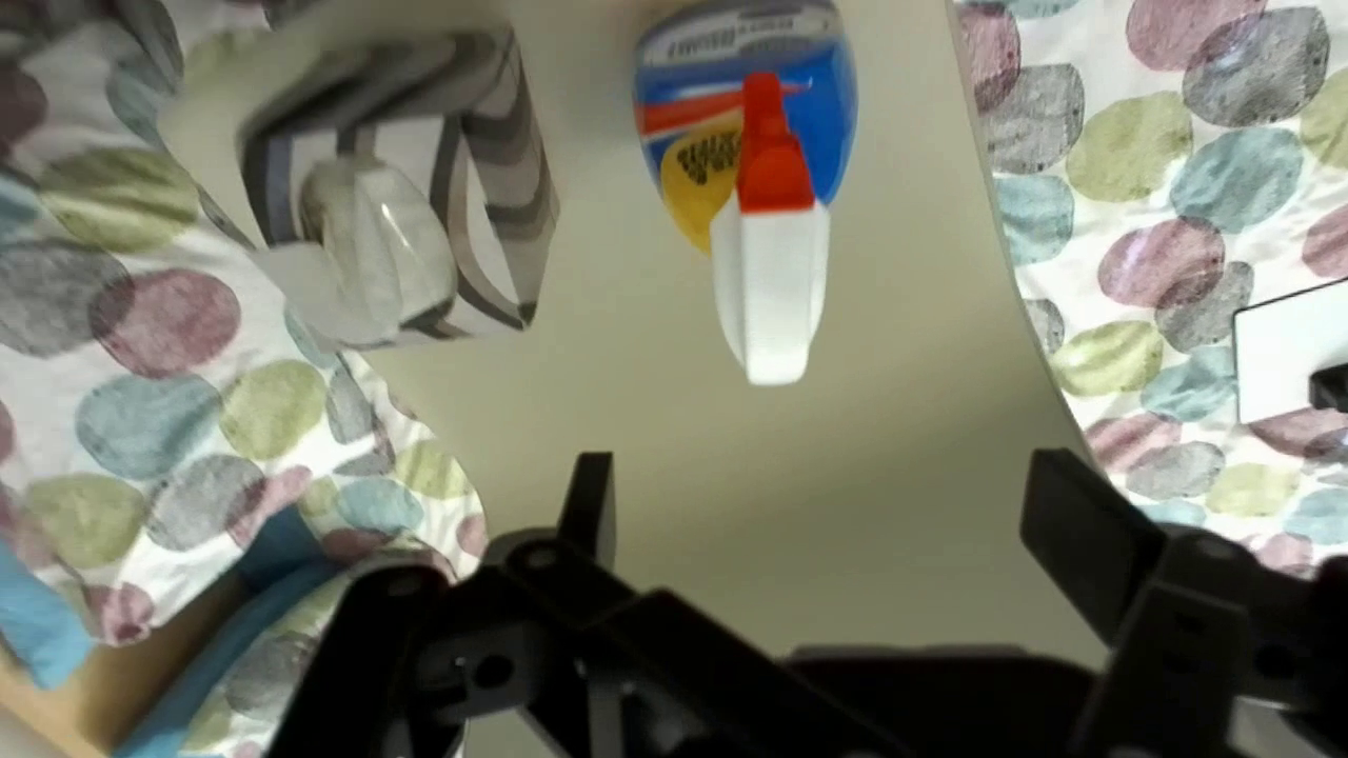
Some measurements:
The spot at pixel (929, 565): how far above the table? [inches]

Its height is 0.6 inches.

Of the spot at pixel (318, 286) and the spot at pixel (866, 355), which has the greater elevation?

It's the spot at pixel (318, 286).

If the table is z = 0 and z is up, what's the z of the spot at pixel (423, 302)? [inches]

Its height is 5.8 inches.

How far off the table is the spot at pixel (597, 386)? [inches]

Its height is 0.0 inches.

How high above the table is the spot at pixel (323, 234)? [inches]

Its height is 6.1 inches.

